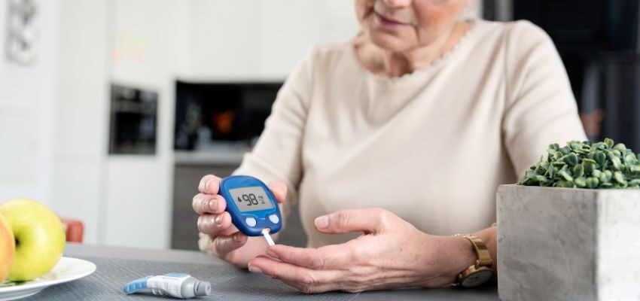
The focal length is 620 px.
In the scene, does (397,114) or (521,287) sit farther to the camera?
(397,114)

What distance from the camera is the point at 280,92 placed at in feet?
4.58

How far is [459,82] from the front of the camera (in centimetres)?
121

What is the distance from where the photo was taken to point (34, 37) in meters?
2.94

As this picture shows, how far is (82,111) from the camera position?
3.39m

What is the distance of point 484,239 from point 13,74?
260 cm

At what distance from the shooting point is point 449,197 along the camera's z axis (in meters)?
1.12

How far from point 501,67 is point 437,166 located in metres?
0.22

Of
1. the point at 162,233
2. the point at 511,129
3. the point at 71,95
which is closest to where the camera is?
the point at 511,129

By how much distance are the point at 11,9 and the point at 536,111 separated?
2.53m

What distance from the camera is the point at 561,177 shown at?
0.59 meters

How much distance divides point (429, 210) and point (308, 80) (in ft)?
1.37

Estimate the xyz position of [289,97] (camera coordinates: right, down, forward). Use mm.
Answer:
(-66, -115, 1353)

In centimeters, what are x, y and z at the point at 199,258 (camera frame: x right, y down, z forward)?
(-19, 17, 99)

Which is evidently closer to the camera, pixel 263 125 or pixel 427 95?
pixel 427 95

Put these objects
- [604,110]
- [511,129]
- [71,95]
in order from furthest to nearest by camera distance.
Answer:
[71,95] > [604,110] > [511,129]

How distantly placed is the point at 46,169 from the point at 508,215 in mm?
2913

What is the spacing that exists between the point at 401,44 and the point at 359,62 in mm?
245

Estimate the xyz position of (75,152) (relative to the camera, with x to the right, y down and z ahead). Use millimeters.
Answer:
(-1325, 10, 3385)

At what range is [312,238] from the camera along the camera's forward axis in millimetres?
1276

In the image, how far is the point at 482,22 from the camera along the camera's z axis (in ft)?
4.17

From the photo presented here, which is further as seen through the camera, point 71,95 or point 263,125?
point 263,125

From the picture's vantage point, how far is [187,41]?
413 cm
